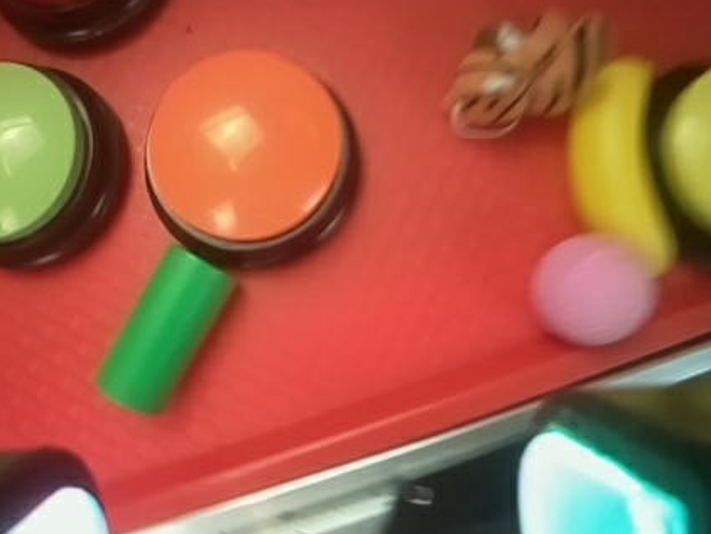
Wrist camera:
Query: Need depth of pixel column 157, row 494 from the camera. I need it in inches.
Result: 8.2
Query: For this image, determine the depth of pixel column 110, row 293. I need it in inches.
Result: 9.0
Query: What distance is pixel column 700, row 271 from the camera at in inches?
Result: 9.1
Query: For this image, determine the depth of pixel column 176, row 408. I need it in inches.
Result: 8.8
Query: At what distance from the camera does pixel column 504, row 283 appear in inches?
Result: 9.2
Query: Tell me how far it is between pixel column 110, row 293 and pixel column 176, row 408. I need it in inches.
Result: 2.2
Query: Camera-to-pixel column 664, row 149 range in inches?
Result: 8.3
